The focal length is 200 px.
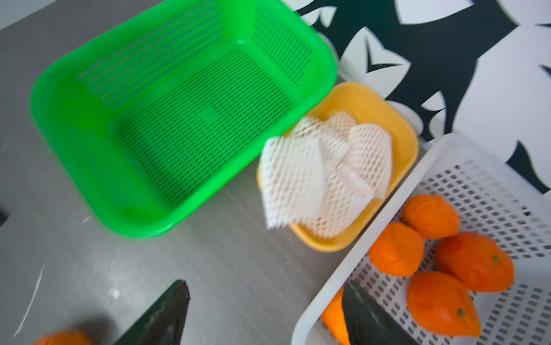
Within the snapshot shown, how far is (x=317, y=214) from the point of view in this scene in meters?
0.253

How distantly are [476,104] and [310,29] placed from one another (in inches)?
11.33

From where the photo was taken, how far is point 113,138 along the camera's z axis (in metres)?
0.333

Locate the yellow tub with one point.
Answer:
(406,138)

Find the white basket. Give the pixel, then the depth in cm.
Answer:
(328, 292), 21.1 cm

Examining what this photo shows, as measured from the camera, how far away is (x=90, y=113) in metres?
0.302

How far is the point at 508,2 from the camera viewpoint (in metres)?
0.253

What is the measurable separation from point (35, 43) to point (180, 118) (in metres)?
0.328

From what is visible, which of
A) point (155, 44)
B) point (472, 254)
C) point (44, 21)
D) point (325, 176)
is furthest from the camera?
point (44, 21)

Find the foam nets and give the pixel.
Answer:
[321, 176]

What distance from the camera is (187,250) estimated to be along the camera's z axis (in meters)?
0.304

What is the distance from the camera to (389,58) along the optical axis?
0.377m

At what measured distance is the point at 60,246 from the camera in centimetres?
28.6

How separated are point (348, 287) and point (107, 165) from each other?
13.57 inches

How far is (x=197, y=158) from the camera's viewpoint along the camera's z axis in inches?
13.37

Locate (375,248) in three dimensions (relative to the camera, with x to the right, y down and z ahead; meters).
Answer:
(0.136, 0.097, 0.283)

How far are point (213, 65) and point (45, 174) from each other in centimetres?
32.9

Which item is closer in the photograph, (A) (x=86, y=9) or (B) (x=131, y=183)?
(B) (x=131, y=183)

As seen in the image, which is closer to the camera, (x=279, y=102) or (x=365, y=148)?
(x=365, y=148)

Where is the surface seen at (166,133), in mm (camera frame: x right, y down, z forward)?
(-191, -64, 346)
